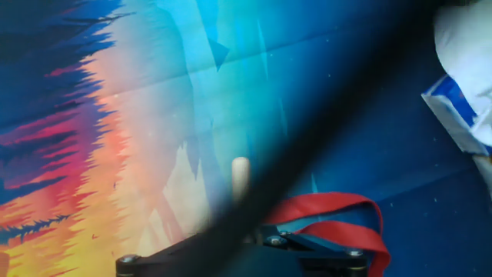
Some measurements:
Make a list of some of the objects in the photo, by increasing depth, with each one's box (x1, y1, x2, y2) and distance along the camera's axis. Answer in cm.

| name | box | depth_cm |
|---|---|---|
| red ribbon strap | [266, 192, 391, 277] | 38.9 |
| blue and white box | [422, 75, 492, 156] | 38.9 |

